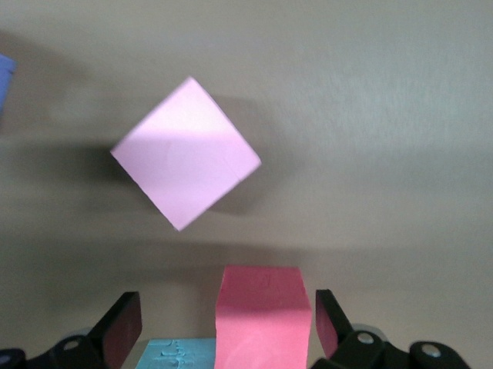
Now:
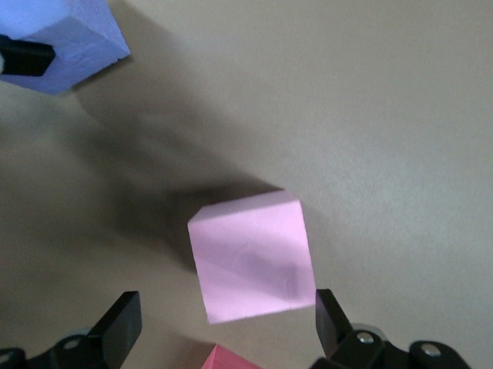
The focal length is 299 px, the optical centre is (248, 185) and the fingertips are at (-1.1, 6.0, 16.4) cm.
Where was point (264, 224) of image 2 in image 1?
[174, 116]
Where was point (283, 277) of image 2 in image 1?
[218, 156]
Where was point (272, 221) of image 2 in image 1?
[180, 110]
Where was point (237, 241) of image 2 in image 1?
[160, 143]
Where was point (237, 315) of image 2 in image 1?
[198, 210]
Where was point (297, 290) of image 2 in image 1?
[238, 161]
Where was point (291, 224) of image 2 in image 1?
[198, 104]
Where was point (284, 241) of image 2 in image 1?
[202, 123]
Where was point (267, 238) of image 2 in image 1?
[185, 128]
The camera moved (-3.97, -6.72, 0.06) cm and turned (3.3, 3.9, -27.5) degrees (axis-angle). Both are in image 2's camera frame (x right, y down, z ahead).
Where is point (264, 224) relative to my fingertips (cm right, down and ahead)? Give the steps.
Same point in image 1: (174, 116)
Lens distortion: small
Without the rotation = (174, 116) rotated by (-3.3, -3.9, 27.5) degrees = (191, 101)
Disparity in y = 101 - 224 = -123 px
Pixels from centre = 101 - 185 = -84 px
Depth = (focal length * move down - pixels from centre * move ahead) / disparity = (299 * (-6.72) - (-84) * 0.06) / (-123) = (-2009.28 - (-5.04)) / (-123) = -2004.24 / (-123) = 16.3 cm
Right of the camera = (x - centre x) * depth / focal length = (264 - 248) * 16.3 / 299 = 0.9 cm
Down from the camera = (y - centre y) * depth / focal length = (224 - 185) * 16.3 / 299 = 2.1 cm
Offset = (right, down, depth) - fingertips = (0.9, 2.1, 16.3) - (-1.1, 6.0, 16.4) = (2.0, -3.9, -0.1) cm
Between the fingers? no
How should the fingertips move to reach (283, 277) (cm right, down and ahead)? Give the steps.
Same point in image 1: (218, 156)
Lens distortion: small
Without the rotation = (218, 156) rotated by (-3.3, -3.9, 27.5) degrees = (211, 157)
Disparity in y = 157 - 277 = -120 px
Pixels from centre = 157 - 185 = -28 px
Depth = (focal length * move down - pixels from centre * move ahead) / disparity = (299 * (-6.72) - (-28) * 0.06) / (-120) = (-2009.28 - (-1.68)) / (-120) = -2007.6 / (-120) = 16.7 cm
Right of the camera = (x - centre x) * depth / focal length = (283 - 248) * 16.7 / 299 = 2.0 cm
Down from the camera = (y - centre y) * depth / focal length = (277 - 185) * 16.7 / 299 = 5.1 cm
Offset = (right, down, depth) - fingertips = (2.0, 5.1, 16.7) - (-1.1, 6.0, 16.4) = (3.1, -0.9, 0.3) cm
Between the fingers? maybe
